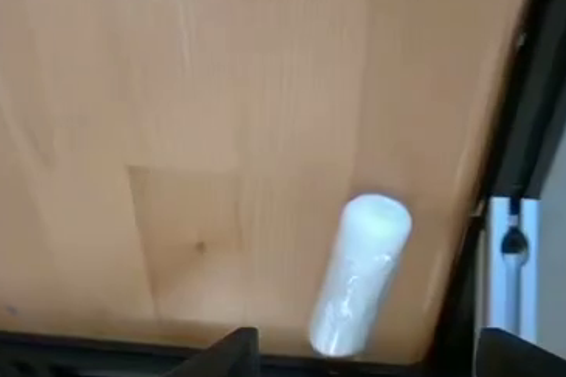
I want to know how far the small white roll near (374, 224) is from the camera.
It's roughly 21.6 cm from the lens.

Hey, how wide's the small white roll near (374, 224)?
It's about 3.2 cm across.

